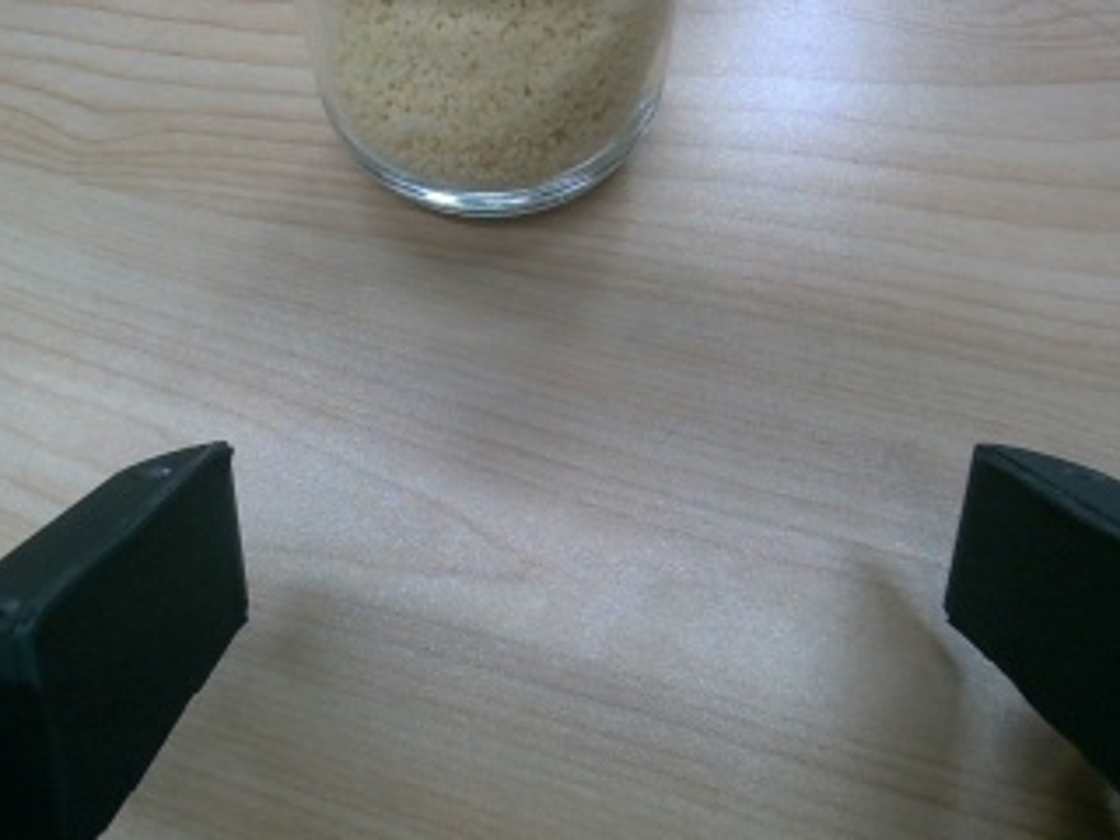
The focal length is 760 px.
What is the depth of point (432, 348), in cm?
12.3
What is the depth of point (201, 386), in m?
0.121
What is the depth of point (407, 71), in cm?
11.1
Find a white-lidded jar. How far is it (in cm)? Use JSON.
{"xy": [488, 96], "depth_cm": 11.0}
